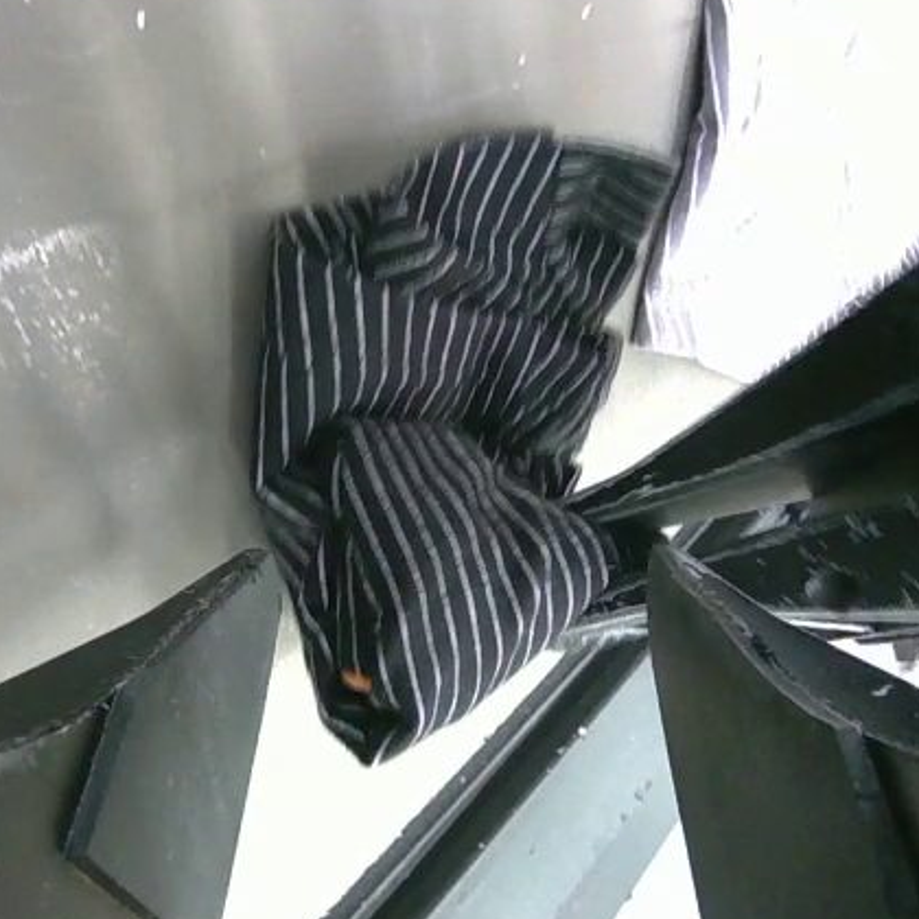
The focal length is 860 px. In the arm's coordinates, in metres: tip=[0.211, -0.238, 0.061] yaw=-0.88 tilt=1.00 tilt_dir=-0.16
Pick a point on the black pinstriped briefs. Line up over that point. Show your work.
Black pinstriped briefs: pixel (432, 482)
Where the gripper would land: (402, 549)
Gap right in the picture: about 0.013 m
Gap up in the picture: about 0.009 m
Picture right, in the arm's axes = (cos(yaw), sin(yaw)) = (cos(-0.88), sin(-0.88)) = (0.637, -0.771)
Picture up, in the arm's axes = (-sin(yaw), cos(yaw)) = (0.771, 0.637)
Move = gap right * picture right + gap up * picture up = 0.013 * (0.637, -0.771) + 0.009 * (0.771, 0.637) = (0.015, -0.004) m
New position = tip + move = (0.211, -0.238) + (0.015, -0.004) = (0.226, -0.242) m
Distance to move = sqrt(0.015^2 + (-0.004)^2) = 0.016 m
Lined up before the move (within 0.02 m)? 0.016 < 0.02, so yes
